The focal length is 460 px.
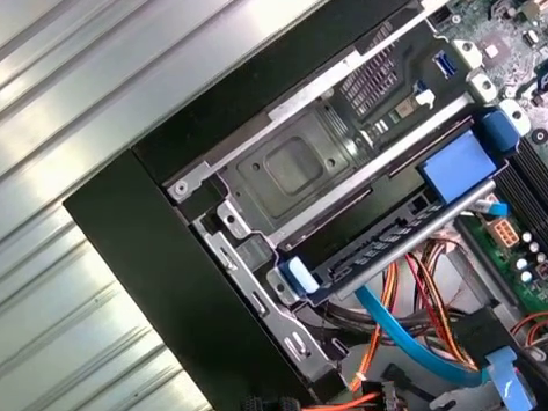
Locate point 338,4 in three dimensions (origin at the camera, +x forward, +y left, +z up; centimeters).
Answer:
(18.6, -2.5, 7.8)

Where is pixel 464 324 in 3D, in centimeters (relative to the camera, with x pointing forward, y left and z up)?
(15.1, -6.2, -3.9)

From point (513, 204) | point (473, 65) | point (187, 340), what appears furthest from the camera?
point (513, 204)

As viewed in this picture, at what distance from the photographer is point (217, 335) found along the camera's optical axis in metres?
0.18

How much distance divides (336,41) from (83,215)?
0.12 m

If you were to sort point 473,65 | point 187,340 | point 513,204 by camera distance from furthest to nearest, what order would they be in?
point 513,204 → point 473,65 → point 187,340

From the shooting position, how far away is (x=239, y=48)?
362 mm

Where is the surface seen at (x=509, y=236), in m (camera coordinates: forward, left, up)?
(0.334, -0.166, -0.023)

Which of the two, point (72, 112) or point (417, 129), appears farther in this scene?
point (72, 112)

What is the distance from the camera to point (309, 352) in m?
0.18

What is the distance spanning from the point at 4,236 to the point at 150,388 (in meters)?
0.17

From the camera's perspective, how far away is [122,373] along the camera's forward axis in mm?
341

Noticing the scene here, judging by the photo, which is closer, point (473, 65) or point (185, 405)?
point (473, 65)

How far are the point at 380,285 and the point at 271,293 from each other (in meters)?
0.15

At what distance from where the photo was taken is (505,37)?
13.90 inches

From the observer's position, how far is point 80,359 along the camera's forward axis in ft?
1.11

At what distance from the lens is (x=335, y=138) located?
0.35 metres

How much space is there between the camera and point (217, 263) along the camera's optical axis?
0.18 m

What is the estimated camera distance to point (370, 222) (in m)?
0.20

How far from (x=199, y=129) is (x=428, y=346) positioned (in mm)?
240

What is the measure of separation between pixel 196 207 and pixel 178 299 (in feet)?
0.12

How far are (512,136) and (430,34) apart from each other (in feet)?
0.18
